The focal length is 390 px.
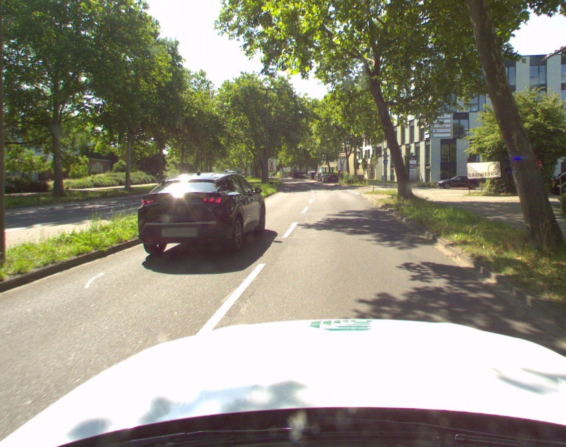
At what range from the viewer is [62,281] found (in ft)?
22.2

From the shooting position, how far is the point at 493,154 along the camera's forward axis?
2788 cm

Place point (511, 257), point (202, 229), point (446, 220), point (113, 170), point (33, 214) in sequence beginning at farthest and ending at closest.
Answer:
1. point (113, 170)
2. point (33, 214)
3. point (446, 220)
4. point (202, 229)
5. point (511, 257)

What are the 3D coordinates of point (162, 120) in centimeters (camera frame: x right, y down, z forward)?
(-1172, -1022, 3957)

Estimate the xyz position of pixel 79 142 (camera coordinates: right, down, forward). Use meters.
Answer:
(-21.99, -8.98, 45.33)

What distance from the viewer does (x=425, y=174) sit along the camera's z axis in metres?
55.7

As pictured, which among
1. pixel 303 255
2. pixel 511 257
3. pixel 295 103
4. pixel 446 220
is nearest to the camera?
pixel 511 257

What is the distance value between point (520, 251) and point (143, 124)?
44118mm

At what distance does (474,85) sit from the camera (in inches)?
779

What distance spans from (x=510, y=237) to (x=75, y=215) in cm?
1782

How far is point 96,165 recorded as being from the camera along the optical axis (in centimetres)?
6584

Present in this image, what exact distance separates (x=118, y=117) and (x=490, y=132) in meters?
30.7

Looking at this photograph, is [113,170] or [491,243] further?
[113,170]

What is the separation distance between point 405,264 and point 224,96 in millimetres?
46442

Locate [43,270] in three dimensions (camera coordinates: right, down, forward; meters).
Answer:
(-3.86, 0.70, 7.11)

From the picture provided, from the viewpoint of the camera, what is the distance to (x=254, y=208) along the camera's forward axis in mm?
9742

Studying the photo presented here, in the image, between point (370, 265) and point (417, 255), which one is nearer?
point (370, 265)

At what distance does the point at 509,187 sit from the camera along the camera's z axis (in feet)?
89.5

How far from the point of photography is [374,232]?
33.4 ft

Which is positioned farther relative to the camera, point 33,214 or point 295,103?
point 295,103

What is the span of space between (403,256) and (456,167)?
51.2 meters

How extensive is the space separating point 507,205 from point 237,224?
14.9 metres

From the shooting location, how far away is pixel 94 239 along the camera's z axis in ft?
29.8
